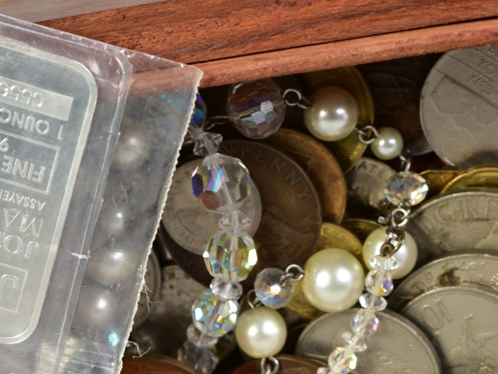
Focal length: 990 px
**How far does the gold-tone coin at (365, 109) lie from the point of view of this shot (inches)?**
7 inches

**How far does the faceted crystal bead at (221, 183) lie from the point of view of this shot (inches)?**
7 inches

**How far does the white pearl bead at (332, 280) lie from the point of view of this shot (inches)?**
7 inches

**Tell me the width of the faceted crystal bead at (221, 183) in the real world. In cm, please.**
1 centimetre

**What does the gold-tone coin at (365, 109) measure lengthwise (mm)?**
19 millimetres

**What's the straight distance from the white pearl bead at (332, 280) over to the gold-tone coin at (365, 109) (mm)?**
33 millimetres

